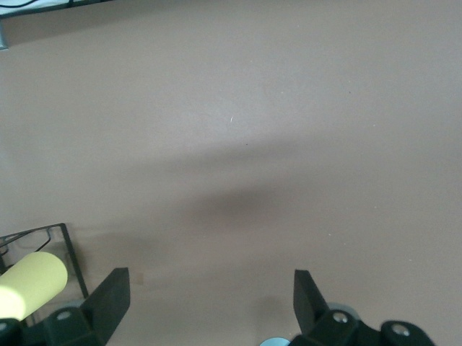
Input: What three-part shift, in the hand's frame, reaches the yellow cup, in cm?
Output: It needs 26.6 cm to the left, 11.5 cm down and 22.3 cm forward.
